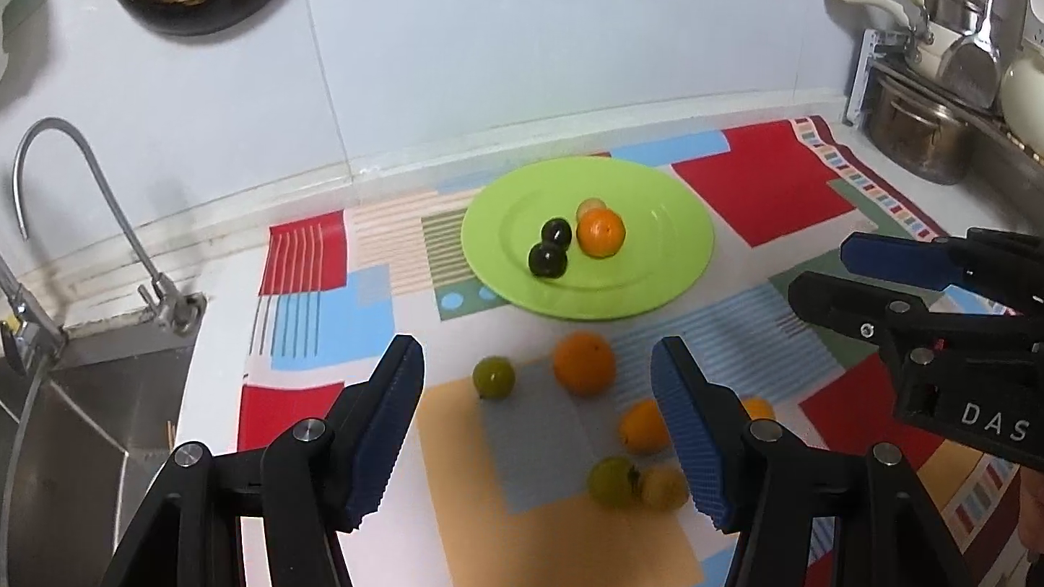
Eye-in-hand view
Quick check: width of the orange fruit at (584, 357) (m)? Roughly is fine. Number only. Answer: 0.04
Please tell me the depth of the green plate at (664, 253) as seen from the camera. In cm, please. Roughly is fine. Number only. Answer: 36
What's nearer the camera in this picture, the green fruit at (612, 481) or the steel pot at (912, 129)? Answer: green fruit
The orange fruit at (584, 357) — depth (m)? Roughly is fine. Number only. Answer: 0.26
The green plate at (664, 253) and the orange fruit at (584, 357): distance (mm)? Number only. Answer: 140
